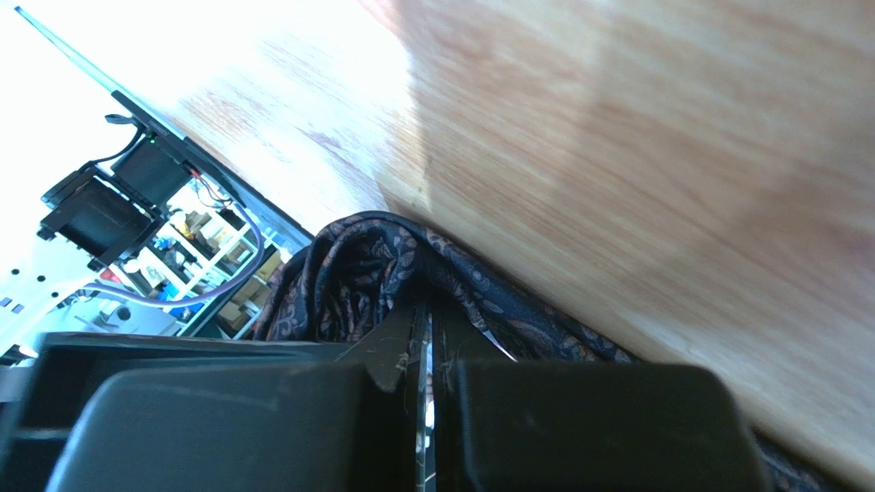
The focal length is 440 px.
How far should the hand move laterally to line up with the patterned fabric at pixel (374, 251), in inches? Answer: left 0.7
